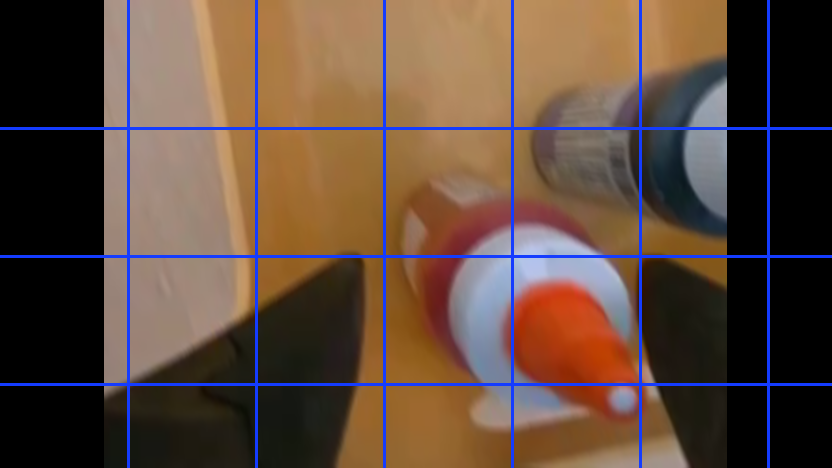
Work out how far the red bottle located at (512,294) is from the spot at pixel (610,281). 1.5 centimetres
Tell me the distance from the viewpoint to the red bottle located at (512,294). I'd say 9.1 centimetres.
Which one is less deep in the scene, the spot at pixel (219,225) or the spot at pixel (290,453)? The spot at pixel (290,453), by the look of it.
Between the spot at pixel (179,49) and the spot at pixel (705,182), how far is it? Roughly 14.6 centimetres.
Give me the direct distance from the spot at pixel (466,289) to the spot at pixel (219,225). I get 11.0 centimetres.
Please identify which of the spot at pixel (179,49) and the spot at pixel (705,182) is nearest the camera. The spot at pixel (705,182) is nearer.
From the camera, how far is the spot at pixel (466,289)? Somewhere near 9.5 centimetres.
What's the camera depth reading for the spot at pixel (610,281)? I'd say 9.1 centimetres.
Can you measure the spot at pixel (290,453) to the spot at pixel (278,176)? That's roughly 10.3 centimetres.
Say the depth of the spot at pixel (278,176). Depth: 16.7 centimetres.
